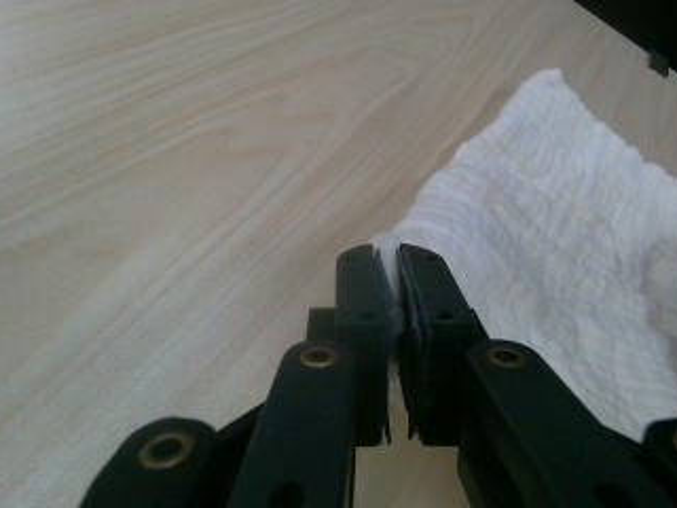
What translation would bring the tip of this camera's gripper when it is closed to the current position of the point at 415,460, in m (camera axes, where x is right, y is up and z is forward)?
(0.014, -0.058, 0.031)

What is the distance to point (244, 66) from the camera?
22.2 cm

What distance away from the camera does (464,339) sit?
0.252 feet

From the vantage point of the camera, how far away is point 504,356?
72mm

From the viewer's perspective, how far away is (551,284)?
0.20m

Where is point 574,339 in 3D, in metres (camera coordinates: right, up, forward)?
(0.097, -0.035, 0.187)

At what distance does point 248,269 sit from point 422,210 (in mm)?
78

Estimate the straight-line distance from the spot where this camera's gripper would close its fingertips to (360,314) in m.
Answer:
0.03

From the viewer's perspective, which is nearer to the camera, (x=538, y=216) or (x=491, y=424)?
(x=491, y=424)

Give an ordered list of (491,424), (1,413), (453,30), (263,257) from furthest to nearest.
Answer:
(453,30)
(263,257)
(1,413)
(491,424)

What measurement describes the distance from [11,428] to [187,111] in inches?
5.16

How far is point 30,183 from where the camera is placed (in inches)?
5.94

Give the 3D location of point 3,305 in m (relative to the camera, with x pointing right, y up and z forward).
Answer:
(-0.094, -0.014, 0.128)

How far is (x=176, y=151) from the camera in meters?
0.18

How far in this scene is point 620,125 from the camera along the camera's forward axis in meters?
0.34

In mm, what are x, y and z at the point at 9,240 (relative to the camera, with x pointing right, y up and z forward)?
(-99, 4, 139)

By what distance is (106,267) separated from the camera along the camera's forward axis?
0.14 meters

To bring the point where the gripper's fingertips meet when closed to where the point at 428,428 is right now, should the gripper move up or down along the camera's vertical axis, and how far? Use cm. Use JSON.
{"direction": "down", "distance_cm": 2.3}

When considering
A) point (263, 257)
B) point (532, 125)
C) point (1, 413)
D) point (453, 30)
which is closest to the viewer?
point (1, 413)

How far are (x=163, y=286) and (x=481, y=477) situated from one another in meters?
0.11

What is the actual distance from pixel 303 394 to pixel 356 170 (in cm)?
15.7

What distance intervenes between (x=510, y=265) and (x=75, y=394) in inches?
6.51

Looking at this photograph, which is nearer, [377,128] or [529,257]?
[529,257]

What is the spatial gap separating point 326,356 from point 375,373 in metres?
0.01

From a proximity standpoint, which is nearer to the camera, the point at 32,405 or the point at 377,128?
the point at 32,405

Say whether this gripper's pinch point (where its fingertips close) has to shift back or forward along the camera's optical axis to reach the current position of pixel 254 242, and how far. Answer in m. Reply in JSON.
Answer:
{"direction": "forward", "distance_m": 0.055}

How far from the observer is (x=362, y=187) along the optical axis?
8.03 inches
